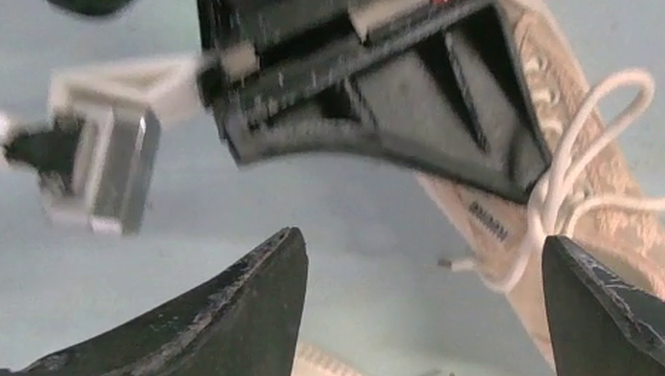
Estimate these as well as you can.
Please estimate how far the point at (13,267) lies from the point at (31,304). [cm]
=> Approximately 2.5 centimetres.
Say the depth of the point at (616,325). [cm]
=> Approximately 8.6 centimetres.
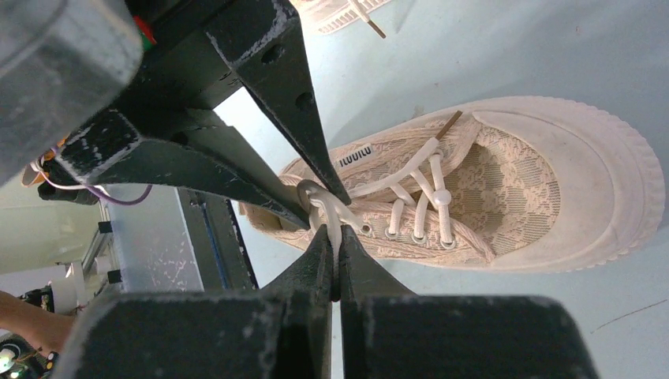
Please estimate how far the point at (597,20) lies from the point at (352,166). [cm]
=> Approximately 15.0 centimetres.
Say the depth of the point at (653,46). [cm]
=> Approximately 16.1 centimetres.
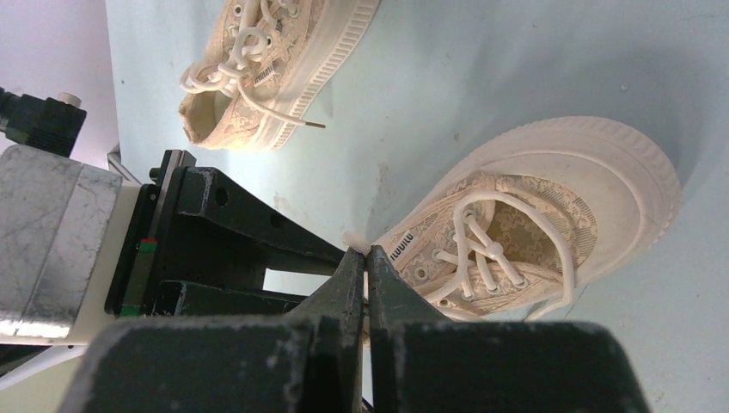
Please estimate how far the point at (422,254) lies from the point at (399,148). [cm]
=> Approximately 9.5 centimetres.
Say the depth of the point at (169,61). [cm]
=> Approximately 45.5 centimetres.
